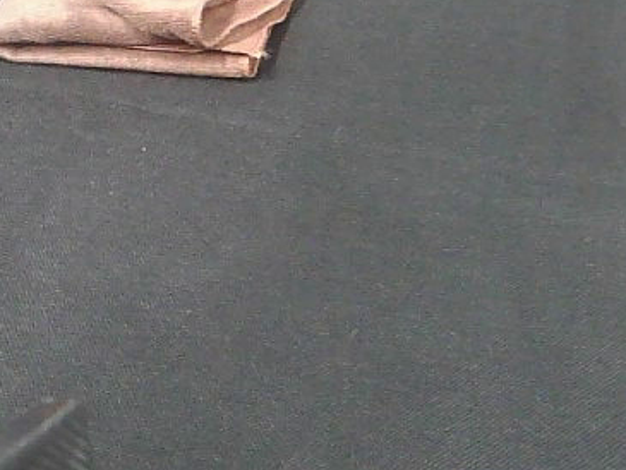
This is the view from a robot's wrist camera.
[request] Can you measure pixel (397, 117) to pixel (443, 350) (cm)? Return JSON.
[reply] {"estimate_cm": 16.0}
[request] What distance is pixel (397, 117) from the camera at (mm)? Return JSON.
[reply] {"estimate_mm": 502}
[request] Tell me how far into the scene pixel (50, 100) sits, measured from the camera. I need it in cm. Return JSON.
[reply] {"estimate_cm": 52.2}
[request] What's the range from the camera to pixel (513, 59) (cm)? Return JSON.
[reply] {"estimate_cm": 53.0}
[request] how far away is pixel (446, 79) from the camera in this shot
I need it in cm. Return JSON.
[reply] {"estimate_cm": 52.0}
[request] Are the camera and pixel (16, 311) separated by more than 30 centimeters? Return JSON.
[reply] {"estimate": true}
